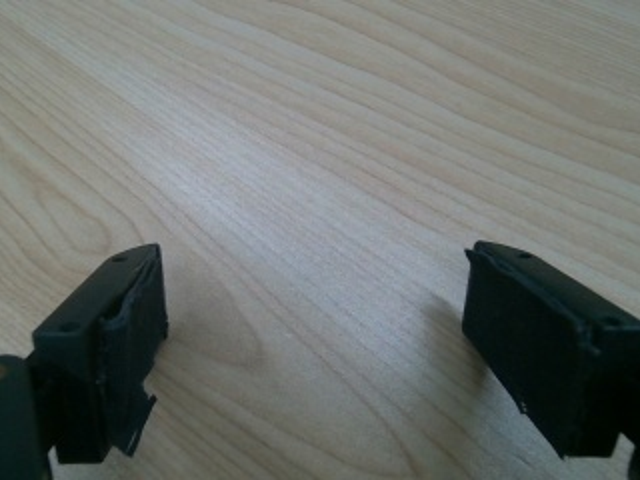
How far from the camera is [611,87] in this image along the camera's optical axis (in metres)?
0.16

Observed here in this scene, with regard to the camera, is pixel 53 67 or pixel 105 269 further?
pixel 53 67

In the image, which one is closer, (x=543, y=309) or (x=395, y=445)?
(x=543, y=309)

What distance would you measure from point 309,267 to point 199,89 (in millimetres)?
74

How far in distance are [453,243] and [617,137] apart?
7.0 cm

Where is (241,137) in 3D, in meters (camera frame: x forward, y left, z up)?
(0.133, 0.025, 0.032)

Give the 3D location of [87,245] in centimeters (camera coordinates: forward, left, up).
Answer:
(11.0, 6.2, -0.1)

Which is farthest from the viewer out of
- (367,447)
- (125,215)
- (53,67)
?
(53,67)

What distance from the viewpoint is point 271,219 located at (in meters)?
0.12

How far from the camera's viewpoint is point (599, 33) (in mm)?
170

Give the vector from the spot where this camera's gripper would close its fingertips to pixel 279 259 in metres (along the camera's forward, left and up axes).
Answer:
(0.001, 0.009, 0.001)

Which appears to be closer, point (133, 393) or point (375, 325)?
point (133, 393)

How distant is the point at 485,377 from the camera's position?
4.07 inches

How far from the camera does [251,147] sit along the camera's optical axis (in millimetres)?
131

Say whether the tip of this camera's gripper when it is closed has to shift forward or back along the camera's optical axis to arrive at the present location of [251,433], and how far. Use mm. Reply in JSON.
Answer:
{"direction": "back", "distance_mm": 20}

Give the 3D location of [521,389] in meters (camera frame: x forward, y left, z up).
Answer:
(0.077, -0.034, -0.025)

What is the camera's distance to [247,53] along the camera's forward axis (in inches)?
5.98

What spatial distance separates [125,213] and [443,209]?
8.9cm

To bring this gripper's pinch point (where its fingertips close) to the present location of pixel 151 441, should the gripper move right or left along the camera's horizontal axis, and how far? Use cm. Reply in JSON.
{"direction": "left", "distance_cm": 3.4}

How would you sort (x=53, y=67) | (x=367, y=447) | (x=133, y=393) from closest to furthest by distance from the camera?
(x=133, y=393) → (x=367, y=447) → (x=53, y=67)

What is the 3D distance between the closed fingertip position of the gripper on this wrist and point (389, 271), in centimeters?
2.0

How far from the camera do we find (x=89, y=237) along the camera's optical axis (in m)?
0.11

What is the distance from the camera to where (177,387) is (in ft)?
0.31

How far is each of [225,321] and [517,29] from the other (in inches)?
5.99

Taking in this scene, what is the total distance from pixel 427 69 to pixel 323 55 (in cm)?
3.6

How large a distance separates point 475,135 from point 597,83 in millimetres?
52

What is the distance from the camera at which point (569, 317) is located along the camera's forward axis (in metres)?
0.07
